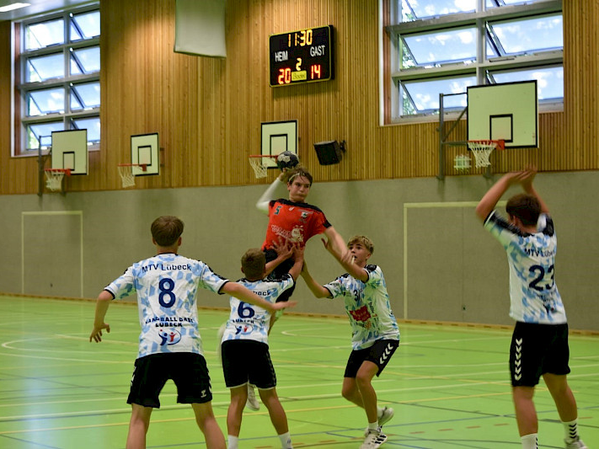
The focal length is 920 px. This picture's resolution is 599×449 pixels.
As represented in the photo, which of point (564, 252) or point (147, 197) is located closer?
point (564, 252)

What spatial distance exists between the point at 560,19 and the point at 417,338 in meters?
7.05

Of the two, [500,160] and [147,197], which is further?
[147,197]

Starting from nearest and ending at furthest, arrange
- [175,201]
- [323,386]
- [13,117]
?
[323,386] → [175,201] → [13,117]

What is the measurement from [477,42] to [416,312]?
5.79m

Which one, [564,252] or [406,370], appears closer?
[406,370]

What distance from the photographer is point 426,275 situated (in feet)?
62.5

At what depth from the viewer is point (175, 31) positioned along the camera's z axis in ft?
71.1

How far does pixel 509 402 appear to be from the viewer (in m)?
9.48

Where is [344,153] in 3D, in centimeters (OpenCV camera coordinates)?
(101, -157, 2041)

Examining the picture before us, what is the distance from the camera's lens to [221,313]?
2205 cm

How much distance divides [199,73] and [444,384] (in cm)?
1428

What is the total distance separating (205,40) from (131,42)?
3736 mm

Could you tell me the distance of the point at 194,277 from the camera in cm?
567

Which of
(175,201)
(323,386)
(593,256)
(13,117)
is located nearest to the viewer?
(323,386)

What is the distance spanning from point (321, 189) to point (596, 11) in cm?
716

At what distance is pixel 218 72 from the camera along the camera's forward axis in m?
22.8

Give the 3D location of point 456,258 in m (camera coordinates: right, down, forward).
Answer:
(3.18, 0.68, 18.63)

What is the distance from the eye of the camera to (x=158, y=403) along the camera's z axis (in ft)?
18.1

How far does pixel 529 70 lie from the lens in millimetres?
18632

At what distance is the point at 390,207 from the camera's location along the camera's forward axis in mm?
19640

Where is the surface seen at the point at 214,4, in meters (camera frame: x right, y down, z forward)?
(-2.07, -5.36, 22.44)

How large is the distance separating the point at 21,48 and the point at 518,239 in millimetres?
25782
